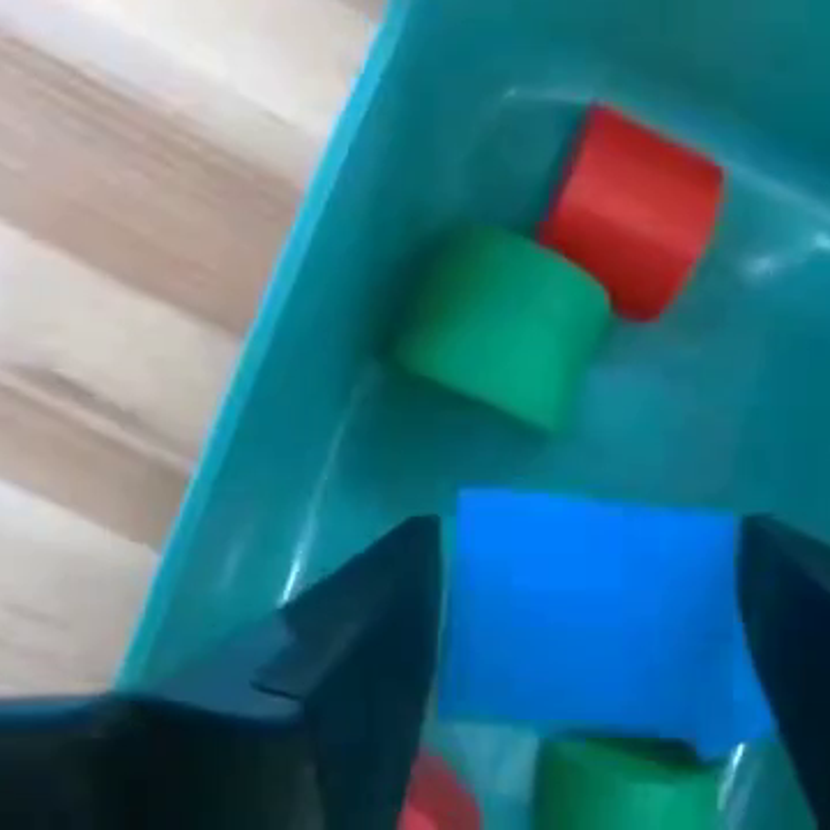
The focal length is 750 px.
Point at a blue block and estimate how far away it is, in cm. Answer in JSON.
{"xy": [595, 607], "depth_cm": 10.5}
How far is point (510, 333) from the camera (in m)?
0.139
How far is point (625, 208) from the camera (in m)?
0.148
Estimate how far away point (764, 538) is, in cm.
9.6
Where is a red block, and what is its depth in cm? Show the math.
Pixel: (635, 199)
Edge pixels: (562, 185), (700, 256)
Size in the image = sqrt((700 - 562)^2 + (256 - 185)^2) = 155 px
Actual size: about 3.1 cm
Depth = focal length * actual size / size in the image = 750 * 3.1 / 155 = 15.0 cm
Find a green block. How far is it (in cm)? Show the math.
Pixel: (506, 321)
Edge pixels: (422, 284), (585, 365)
Size in the image = sqrt((585 - 422)^2 + (365 - 284)^2) = 182 px
Actual size: about 3.5 cm
Depth = focal length * actual size / size in the image = 750 * 3.5 / 182 = 14.4 cm
